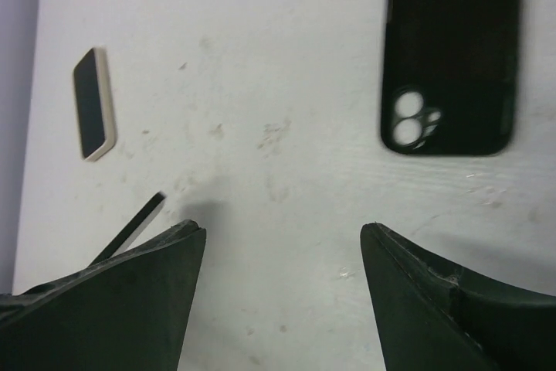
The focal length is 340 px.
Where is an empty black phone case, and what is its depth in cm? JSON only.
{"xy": [449, 73], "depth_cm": 20.1}
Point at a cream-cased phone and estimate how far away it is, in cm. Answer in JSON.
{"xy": [93, 103], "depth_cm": 45.0}
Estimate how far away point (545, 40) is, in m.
0.179
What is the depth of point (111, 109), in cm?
44.4
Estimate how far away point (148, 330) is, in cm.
9.2
